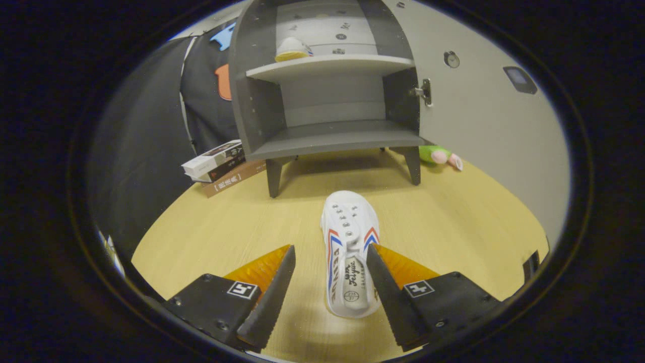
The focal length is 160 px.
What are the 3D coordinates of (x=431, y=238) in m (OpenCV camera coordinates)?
(0.177, 0.108, 0.219)

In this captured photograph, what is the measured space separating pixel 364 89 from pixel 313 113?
0.659 feet

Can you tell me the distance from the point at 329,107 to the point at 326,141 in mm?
273

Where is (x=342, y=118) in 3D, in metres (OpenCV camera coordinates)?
(0.053, -0.260, 0.521)

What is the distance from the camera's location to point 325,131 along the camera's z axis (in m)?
0.399

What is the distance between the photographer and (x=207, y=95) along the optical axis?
1.821 ft

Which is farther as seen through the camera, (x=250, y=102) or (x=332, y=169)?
(x=332, y=169)

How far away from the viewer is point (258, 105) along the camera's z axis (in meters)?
0.311

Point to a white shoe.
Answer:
(348, 252)

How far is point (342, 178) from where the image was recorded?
434 mm

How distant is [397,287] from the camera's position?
0.073 metres

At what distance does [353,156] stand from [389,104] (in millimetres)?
246

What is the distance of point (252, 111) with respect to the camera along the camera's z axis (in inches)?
11.34

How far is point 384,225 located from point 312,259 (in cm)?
14.1

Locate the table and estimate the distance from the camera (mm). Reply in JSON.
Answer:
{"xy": [211, 232], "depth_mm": 282}

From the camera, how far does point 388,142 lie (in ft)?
0.957

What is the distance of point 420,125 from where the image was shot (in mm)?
279

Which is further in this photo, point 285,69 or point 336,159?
point 336,159

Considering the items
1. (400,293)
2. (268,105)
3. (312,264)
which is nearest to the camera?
(400,293)

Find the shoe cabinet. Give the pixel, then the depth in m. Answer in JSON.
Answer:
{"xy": [327, 136], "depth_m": 0.347}
